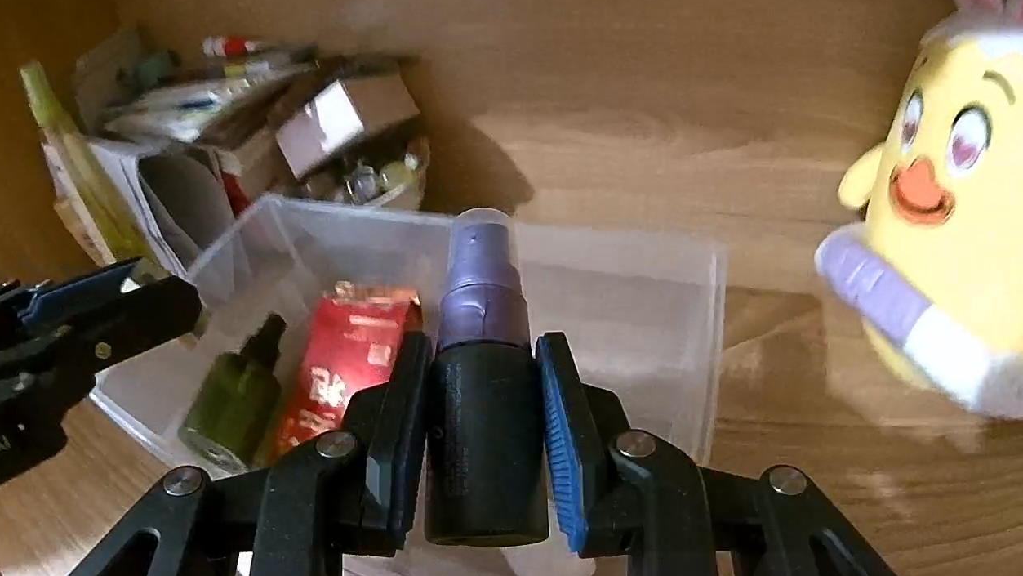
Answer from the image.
### teleop here, will the dark purple bottle fit between the pads at 1.1 cm open?
Options: Yes | No
No

### How far into the scene is the dark purple bottle, counting from the camera?
Options: 3.8 cm | 15.7 cm | 6.1 cm | 9.8 cm
9.8 cm

